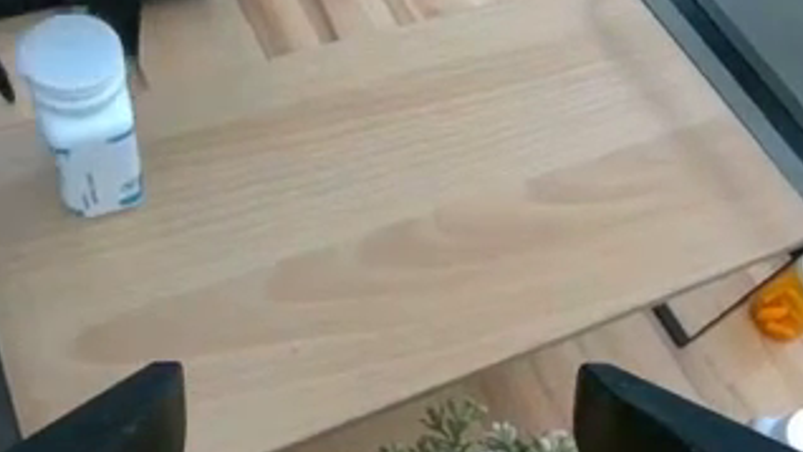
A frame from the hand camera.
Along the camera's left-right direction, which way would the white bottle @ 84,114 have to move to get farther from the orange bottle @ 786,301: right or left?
Left.
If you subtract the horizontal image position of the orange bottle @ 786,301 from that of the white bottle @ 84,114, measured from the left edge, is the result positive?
No.
